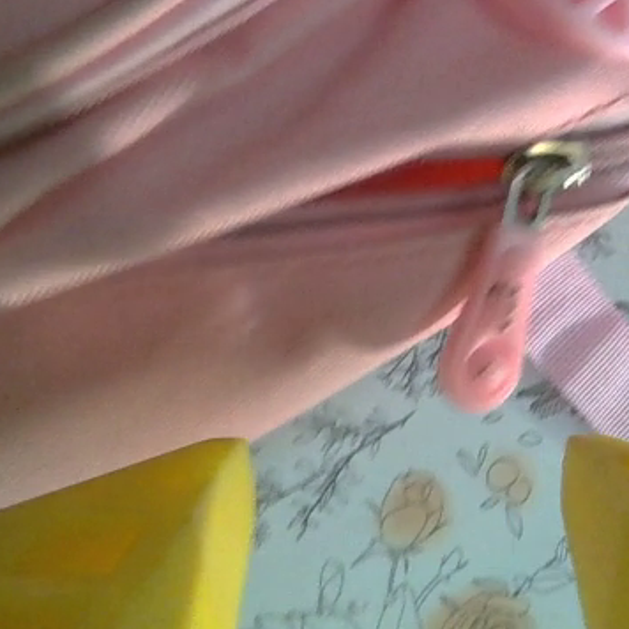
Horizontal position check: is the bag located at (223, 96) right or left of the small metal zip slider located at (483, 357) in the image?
Left
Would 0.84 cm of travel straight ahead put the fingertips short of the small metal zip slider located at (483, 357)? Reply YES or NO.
YES
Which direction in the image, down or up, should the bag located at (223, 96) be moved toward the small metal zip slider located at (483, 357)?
Down
